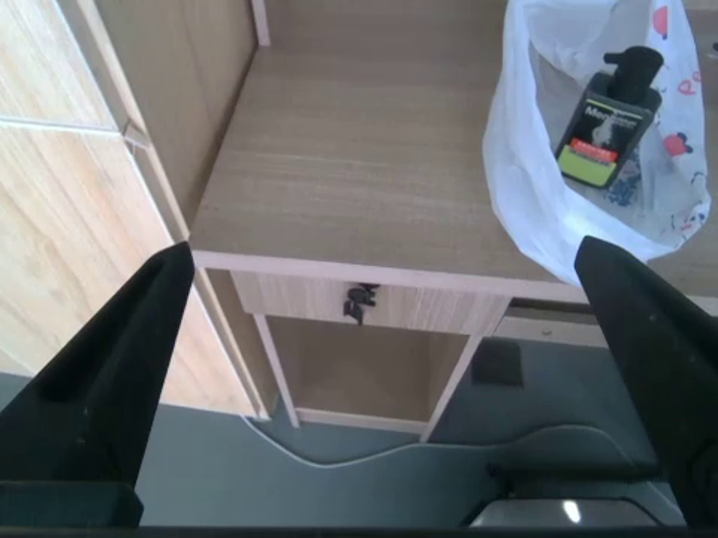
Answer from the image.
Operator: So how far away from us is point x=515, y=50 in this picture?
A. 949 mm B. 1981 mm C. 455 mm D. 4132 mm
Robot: C.
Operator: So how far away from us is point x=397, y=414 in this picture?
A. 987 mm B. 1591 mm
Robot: A.
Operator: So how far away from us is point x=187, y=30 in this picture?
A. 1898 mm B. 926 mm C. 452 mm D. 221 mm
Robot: C.
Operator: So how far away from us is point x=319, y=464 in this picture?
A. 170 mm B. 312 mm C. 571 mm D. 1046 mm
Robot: D.
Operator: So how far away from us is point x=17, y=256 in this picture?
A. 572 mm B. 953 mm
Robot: A.
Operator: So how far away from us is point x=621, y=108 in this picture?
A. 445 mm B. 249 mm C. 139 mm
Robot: A.
